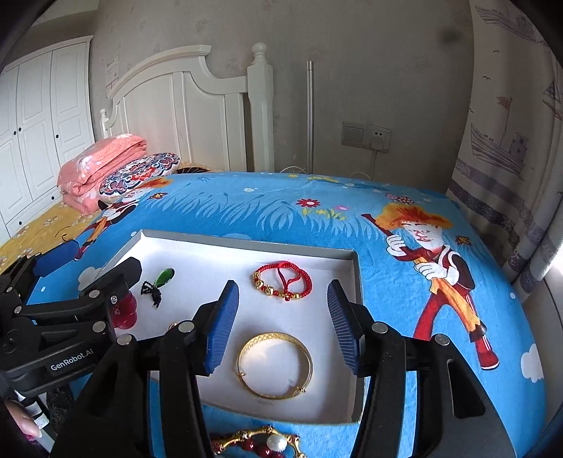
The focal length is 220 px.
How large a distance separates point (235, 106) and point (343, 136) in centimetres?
43.8

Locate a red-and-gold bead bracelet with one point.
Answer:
(283,280)

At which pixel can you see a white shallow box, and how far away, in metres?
[355,268], 0.212 metres

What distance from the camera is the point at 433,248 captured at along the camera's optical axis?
0.895ft

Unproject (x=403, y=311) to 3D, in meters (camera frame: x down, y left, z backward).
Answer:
(0.083, -0.126, -0.192)

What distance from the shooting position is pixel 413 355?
0.203ft

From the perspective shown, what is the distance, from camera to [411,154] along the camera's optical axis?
2.089ft

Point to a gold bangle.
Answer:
[275,366]

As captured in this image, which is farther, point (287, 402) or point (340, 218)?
point (340, 218)

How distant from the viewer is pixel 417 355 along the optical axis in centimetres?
6.2

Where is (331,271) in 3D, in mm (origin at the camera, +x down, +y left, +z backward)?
(43, -54, -235)

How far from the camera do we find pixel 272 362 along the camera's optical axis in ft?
0.515

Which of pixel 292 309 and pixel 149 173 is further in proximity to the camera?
pixel 149 173

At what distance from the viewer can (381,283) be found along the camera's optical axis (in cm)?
22.7

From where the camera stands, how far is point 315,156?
78.7 centimetres

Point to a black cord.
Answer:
(156, 295)

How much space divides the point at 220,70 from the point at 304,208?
806 millimetres

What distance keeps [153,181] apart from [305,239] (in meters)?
0.459

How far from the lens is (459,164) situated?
1.316ft

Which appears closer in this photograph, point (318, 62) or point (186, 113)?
point (318, 62)

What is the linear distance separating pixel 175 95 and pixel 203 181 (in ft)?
2.398
